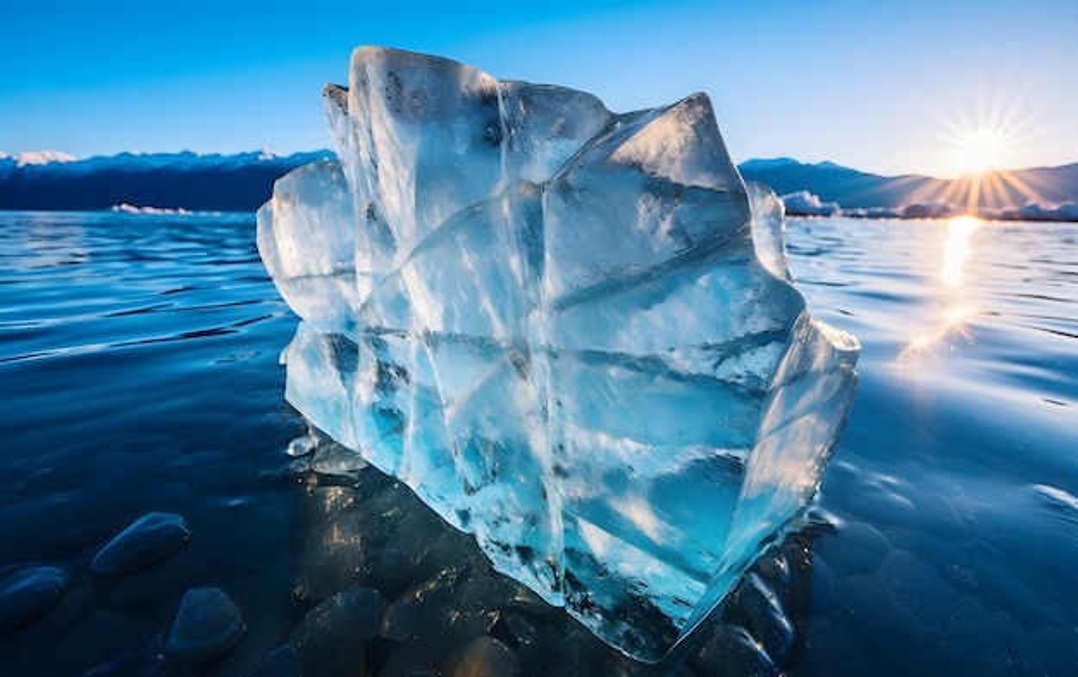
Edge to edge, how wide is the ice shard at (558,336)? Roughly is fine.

0.61 m

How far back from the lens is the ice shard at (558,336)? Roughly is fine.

0.56 m

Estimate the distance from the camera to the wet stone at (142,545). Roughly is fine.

0.66 m

